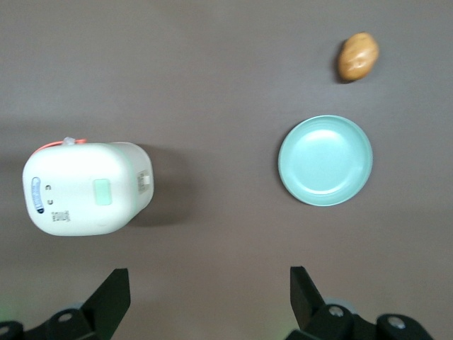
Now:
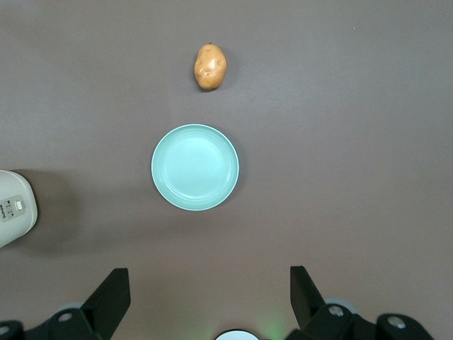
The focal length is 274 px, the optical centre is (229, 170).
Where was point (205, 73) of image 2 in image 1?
[357, 62]
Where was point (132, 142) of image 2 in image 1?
[260, 127]
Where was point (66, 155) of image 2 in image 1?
[190, 134]
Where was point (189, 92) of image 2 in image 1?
[326, 82]
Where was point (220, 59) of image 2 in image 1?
[374, 49]
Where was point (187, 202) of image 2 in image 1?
[309, 196]
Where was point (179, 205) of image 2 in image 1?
[299, 197]
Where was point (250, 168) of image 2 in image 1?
[378, 167]
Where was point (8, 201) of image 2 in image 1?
[142, 174]
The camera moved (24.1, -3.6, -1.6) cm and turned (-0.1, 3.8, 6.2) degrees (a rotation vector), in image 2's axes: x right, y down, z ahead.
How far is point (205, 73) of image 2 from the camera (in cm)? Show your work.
In image 1: (357, 62)
Lens distortion: small
With the camera's turn undone = (357, 62) rotated by (0.1, -3.8, -6.2) degrees = (324, 52)
Parallax in x = 324 - 205 = 119 px
Pixels from centre = 324 - 229 = 95 px
Depth = (focal length * move right - pixels from centre * move ahead) / parallax = (274 * 24.1 - 95 * (-1.6)) / 119 = (6603.4 - (-152)) / 119 = 6755.4 / 119 = 56.8 cm
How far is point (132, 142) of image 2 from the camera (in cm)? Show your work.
In image 1: (260, 127)
Lens distortion: small
With the camera's turn undone = (260, 127) rotated by (0.1, -3.8, -6.2) degrees = (237, 125)
Parallax in x = 237 - 132 = 105 px
Pixels from centre = 237 - 229 = 8 px
Depth = (focal length * move right - pixels from centre * move ahead) / parallax = (274 * 24.1 - 8 * (-1.6)) / 105 = (6603.4 - (-12.8)) / 105 = 6616.2 / 105 = 63.0 cm
